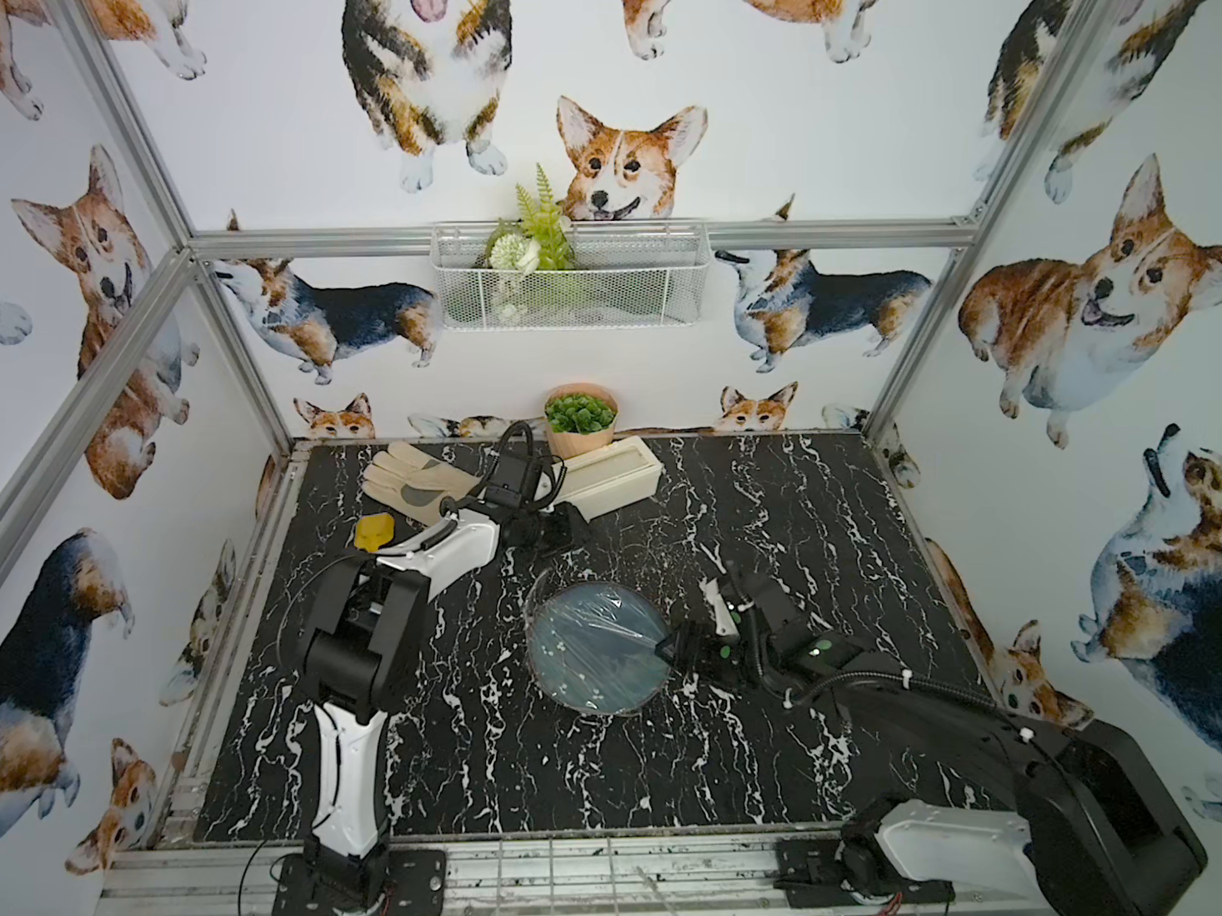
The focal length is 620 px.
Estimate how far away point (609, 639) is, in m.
0.95
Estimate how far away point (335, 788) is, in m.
0.60
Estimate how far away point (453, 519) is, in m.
0.71
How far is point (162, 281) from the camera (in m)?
0.87
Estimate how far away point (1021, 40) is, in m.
0.78
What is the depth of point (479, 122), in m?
0.84
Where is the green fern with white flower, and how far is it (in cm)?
(533, 237), 83.6 cm
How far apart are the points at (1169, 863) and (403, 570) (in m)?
0.61
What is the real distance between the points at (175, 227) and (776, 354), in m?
1.00
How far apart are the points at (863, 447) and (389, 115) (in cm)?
102.3
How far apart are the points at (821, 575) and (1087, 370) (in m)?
0.45
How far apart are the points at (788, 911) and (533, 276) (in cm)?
85.9
